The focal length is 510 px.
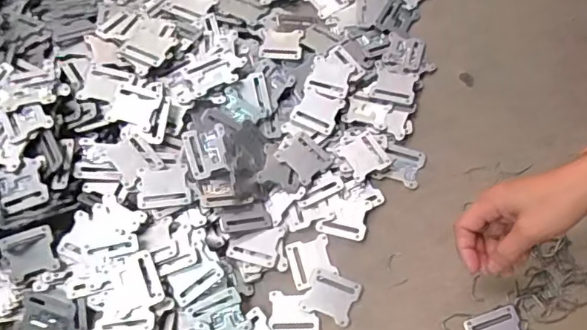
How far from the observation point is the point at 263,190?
0.535m

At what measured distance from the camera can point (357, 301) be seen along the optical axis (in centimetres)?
47.6

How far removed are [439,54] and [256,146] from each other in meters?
0.247

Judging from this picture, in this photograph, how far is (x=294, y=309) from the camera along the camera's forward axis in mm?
481

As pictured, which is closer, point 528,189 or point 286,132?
point 528,189

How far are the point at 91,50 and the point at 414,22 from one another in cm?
37.9

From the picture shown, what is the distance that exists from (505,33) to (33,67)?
21.18 inches

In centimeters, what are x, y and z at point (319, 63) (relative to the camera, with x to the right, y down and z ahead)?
(3.1, -11.6, 59.3)

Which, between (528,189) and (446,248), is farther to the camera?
(446,248)

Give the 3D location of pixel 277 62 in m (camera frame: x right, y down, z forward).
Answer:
(-0.017, -0.117, 0.598)

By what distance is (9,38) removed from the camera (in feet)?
1.996

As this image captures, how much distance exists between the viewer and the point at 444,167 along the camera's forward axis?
1.749 ft

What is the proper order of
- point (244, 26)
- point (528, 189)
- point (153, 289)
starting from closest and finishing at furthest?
point (528, 189) < point (153, 289) < point (244, 26)

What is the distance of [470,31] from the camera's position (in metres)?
0.617

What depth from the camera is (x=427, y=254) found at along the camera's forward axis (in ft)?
1.607

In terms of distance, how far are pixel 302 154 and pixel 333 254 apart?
4.51 inches

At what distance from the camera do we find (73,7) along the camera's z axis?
0.650m

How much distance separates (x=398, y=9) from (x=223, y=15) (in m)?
0.216

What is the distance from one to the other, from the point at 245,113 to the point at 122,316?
0.786 feet

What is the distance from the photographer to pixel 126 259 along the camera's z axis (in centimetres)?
47.9

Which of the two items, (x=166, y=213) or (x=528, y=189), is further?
(x=166, y=213)

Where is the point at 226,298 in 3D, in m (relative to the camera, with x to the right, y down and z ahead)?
(-0.062, 0.126, 0.478)

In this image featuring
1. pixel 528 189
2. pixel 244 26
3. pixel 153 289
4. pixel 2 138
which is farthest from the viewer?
pixel 244 26
